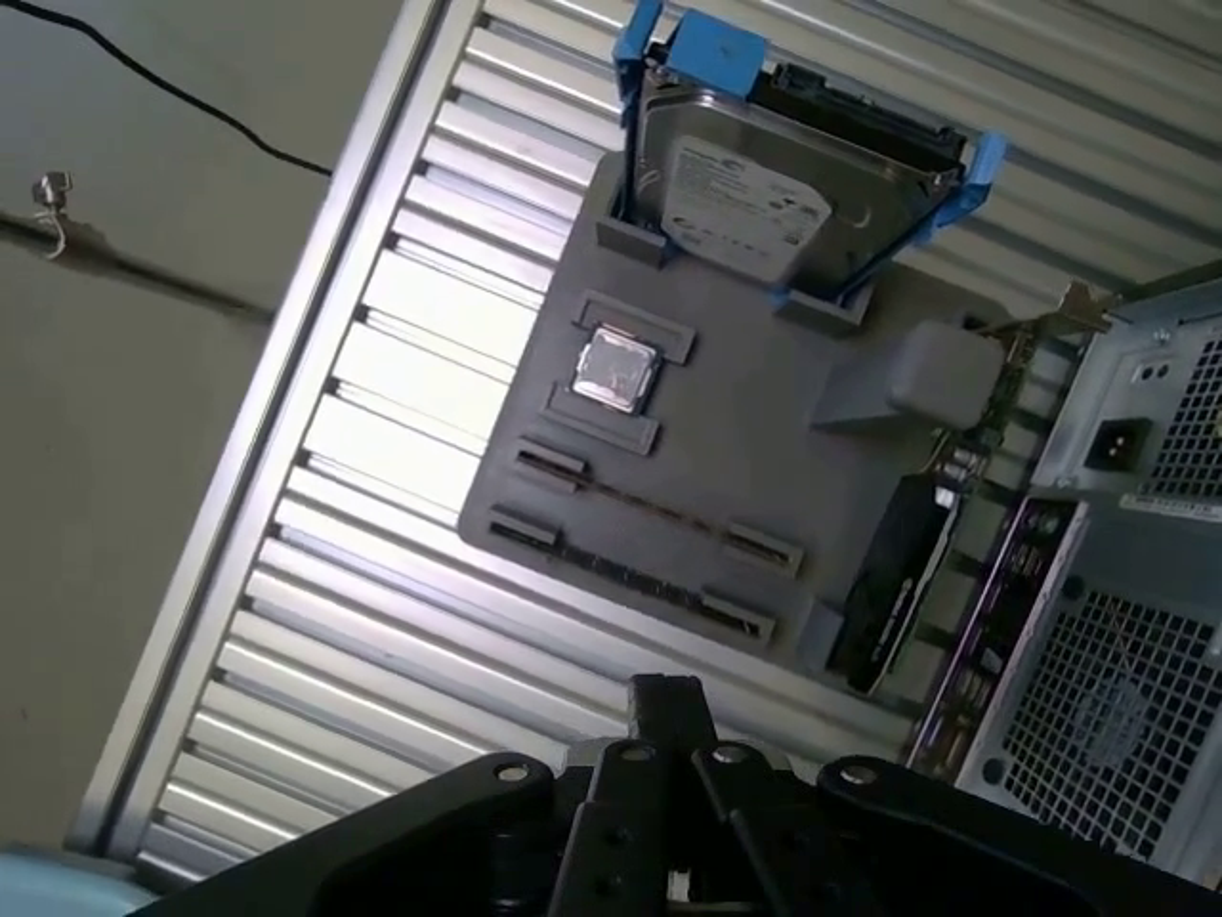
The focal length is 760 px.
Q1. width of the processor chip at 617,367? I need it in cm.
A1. 3.4 centimetres

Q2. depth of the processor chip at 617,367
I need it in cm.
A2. 35.7 centimetres

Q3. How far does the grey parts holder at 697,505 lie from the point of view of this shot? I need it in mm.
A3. 370 millimetres

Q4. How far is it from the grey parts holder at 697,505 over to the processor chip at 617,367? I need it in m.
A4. 0.077 metres

